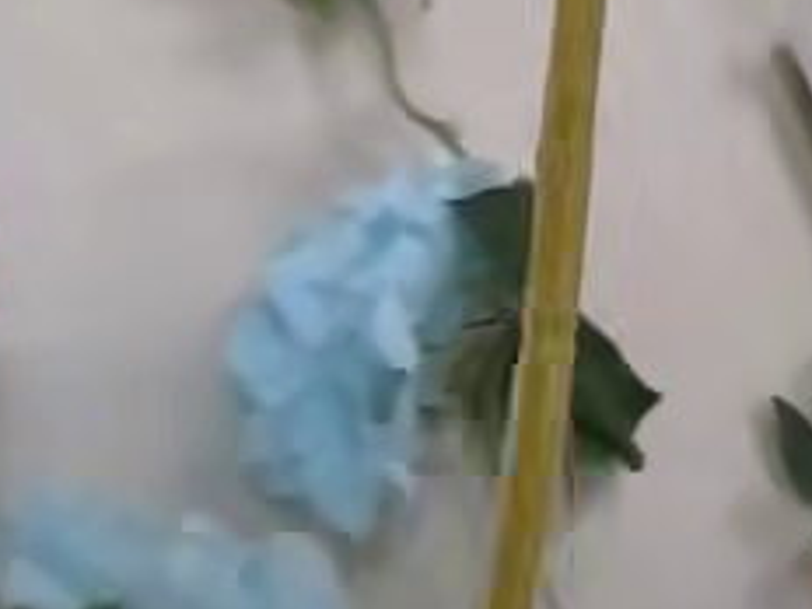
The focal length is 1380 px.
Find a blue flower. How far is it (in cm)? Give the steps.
Location: (330, 376)
Endpoints: (290, 502), (387, 181)
Apparent size = sqrt((387 - 290)^2 + (502 - 181)^2) = 335 px
Real size ≈ 12.3 cm
Distance from the camera = focal length * real size / apparent size = 1380 * 12.3 / 335 = 50.7 cm
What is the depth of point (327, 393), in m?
0.483
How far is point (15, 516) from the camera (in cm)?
43.6
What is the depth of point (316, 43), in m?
0.590
